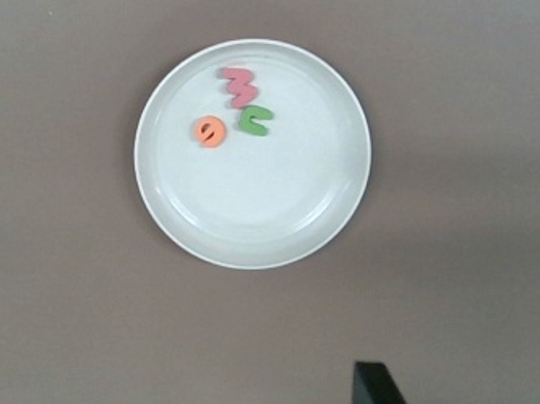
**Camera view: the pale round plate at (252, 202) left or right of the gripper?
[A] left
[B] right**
B

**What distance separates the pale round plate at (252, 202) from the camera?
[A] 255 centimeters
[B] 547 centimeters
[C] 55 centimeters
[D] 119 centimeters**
C

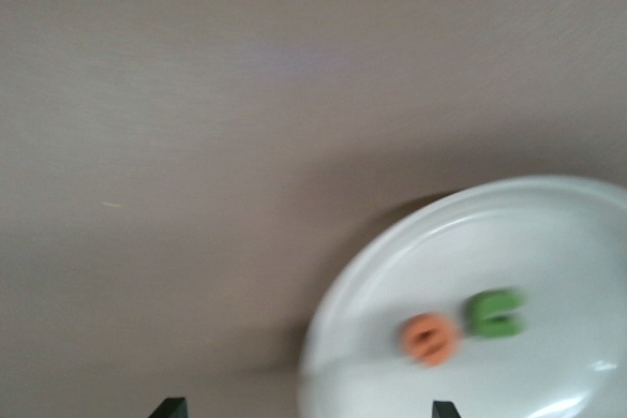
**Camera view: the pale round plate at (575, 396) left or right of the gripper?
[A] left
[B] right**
B

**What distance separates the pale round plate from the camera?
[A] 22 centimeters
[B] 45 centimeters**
A

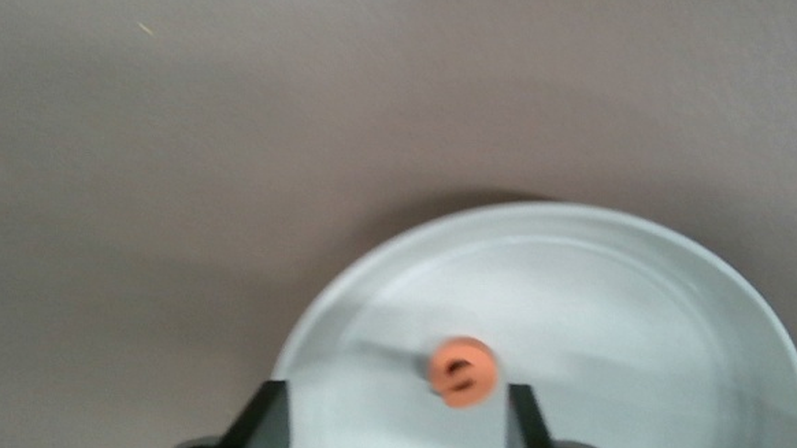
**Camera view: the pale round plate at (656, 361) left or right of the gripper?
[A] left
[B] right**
B

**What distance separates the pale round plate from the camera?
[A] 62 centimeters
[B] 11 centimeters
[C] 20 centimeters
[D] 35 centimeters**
C

